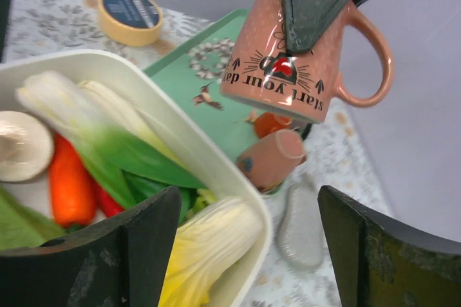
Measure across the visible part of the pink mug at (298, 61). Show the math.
True size ~ 9.4 cm
Edge pixels: (229, 61), (393, 61)
Size in the image = 393 - 229 = 164 px
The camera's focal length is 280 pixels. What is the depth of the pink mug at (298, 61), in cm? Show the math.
Depth = focal length * true size / size in the image = 280 * 9.4 / 164 = 16.0 cm
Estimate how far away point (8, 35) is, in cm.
39.9
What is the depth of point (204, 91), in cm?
52.3
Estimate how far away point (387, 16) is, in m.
0.66
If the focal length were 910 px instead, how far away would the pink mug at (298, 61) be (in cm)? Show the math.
Depth = focal length * true size / size in the image = 910 * 9.4 / 164 = 52.2 cm
